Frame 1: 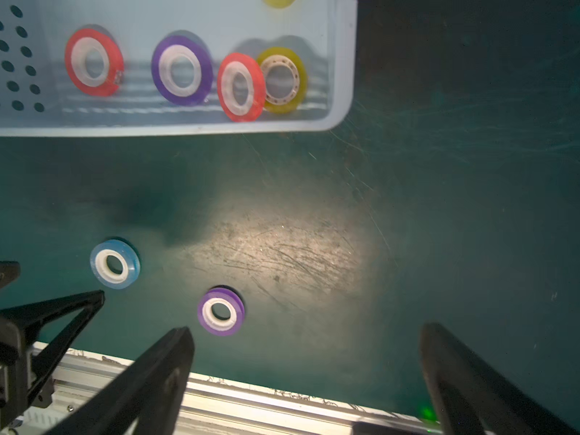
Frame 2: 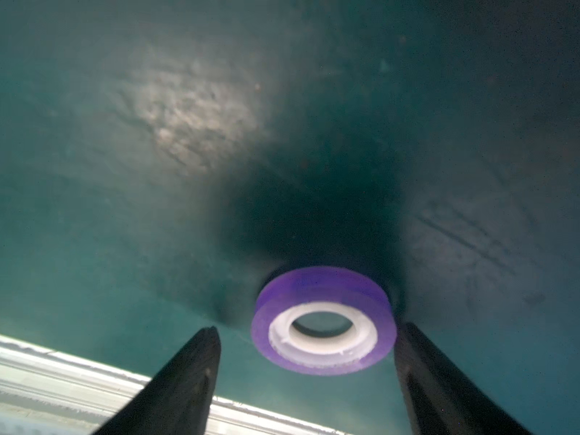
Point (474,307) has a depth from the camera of nine centimetres.
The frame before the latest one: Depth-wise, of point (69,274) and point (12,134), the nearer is point (12,134).
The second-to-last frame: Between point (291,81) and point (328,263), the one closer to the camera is point (291,81).
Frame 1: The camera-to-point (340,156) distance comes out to twenty-three centimetres.
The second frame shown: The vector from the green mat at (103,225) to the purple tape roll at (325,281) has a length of seven centimetres.
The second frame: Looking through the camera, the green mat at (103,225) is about eight centimetres away.
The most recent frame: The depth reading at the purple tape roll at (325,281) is eight centimetres.
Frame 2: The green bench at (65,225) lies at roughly eight centimetres from the camera.
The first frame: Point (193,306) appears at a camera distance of twenty-nine centimetres.
